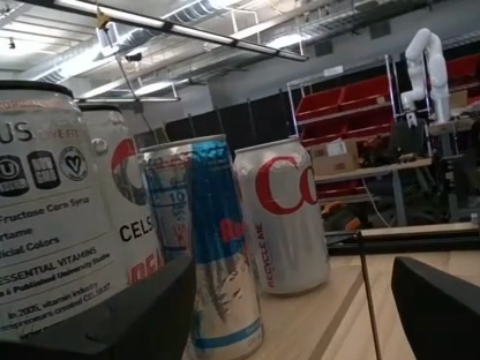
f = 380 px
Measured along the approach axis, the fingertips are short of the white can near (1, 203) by 2.0 cm.
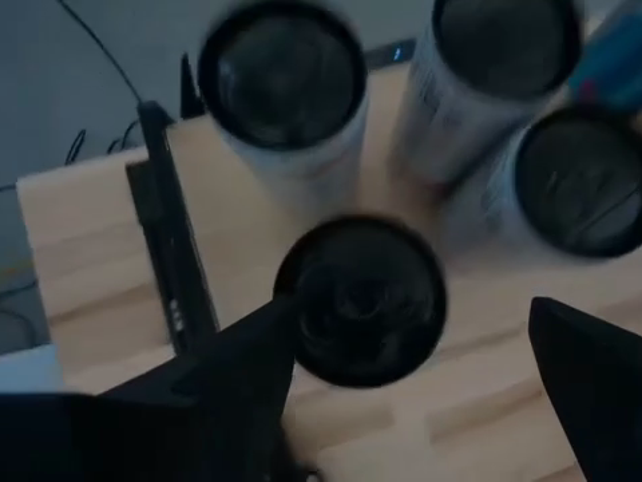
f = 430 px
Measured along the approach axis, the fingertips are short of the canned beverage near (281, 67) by 5.5 cm.
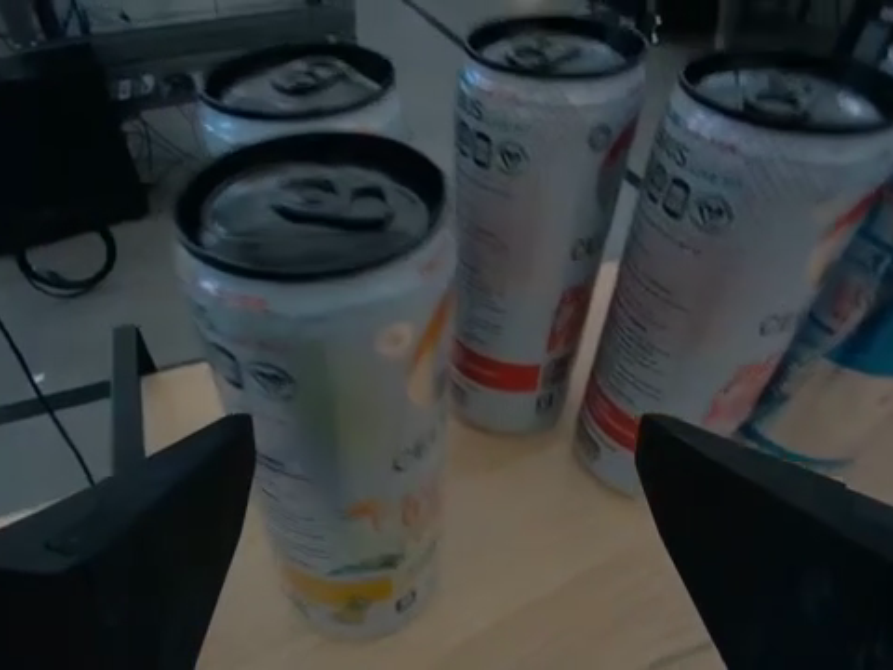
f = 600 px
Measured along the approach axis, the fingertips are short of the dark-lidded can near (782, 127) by 4.9 cm.
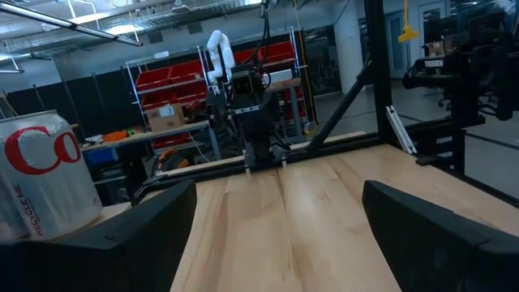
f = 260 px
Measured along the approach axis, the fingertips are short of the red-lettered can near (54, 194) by 12.1 cm.
